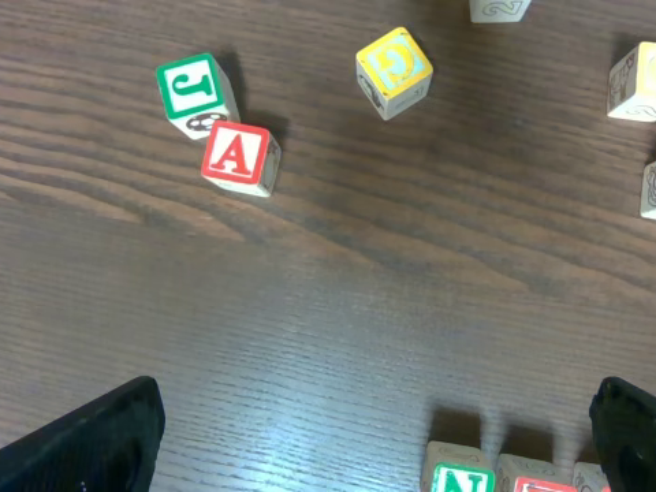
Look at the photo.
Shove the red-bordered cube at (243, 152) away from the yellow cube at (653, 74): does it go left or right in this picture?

left

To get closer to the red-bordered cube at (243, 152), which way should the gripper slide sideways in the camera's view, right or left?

left

